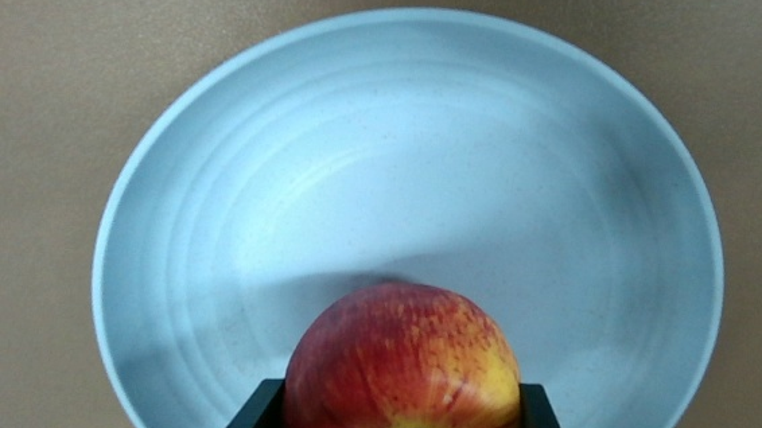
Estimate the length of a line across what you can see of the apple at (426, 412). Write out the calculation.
Real span ≈ 6.2 cm
Edges: (283, 412), (520, 412)
Span in pixels = 520 − 283 = 237 px
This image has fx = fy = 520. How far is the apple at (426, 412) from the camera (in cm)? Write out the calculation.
Distance from the camera = focal length × real span ÷ span in pixels = 520 × 6.2 ÷ 237 = 13.6 cm
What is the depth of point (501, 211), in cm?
17.8
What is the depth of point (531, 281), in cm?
18.7
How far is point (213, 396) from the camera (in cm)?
19.1
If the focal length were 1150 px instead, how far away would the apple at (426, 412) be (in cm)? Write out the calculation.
Distance from the camera = focal length × real span ÷ span in pixels = 1150 × 6.2 ÷ 237 = 30.1 cm
